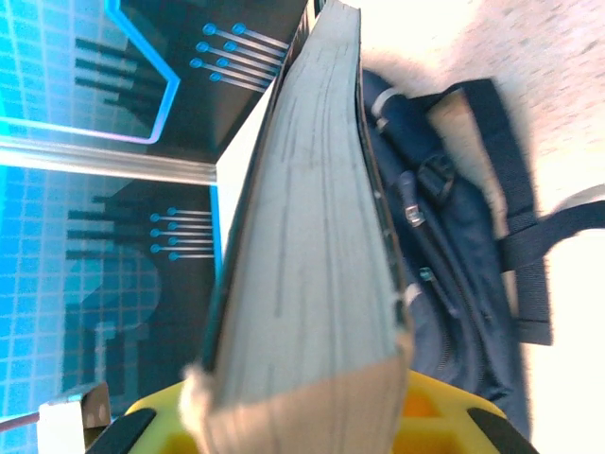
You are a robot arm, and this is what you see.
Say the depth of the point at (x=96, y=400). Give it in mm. Approximately 272 mm.
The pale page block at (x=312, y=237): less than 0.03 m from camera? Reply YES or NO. NO
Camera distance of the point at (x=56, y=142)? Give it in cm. Roughly 76 cm.
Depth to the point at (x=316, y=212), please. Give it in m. About 0.06 m from the camera.
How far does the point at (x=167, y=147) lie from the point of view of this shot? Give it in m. I'd estimate 0.83 m.
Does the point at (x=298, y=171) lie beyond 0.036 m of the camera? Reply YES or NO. YES
